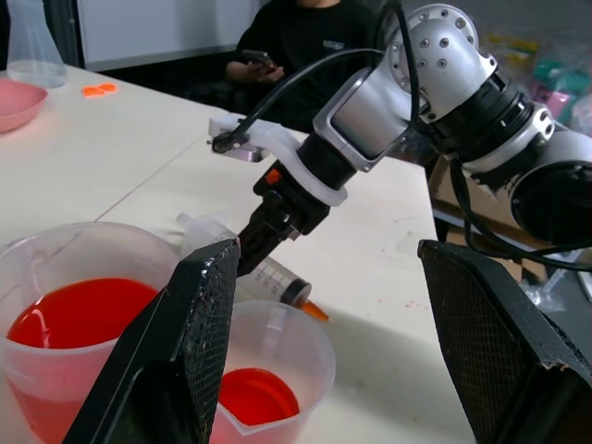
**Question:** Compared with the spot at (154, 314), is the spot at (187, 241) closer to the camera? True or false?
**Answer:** false

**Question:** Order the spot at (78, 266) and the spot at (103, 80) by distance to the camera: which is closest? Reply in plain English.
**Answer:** The spot at (78, 266) is closest.

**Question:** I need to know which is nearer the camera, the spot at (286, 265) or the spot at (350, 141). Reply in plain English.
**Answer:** the spot at (350, 141)

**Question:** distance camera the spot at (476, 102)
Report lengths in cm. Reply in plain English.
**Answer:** Approximately 24.0 centimeters.

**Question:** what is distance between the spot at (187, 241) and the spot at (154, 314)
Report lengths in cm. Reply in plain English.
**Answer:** Straight line: 31.5 centimeters.

